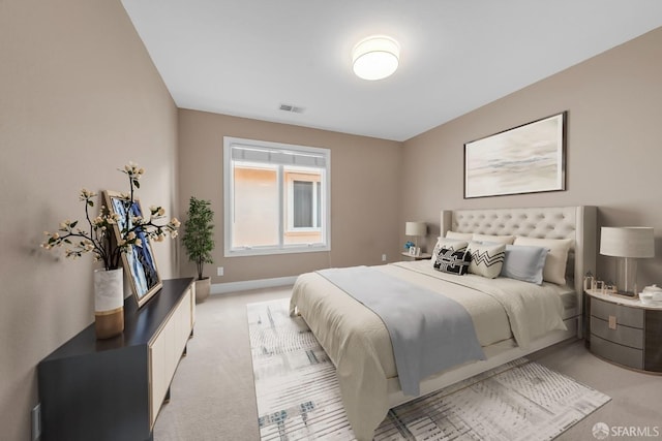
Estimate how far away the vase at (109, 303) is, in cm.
115.5
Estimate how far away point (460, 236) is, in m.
3.378
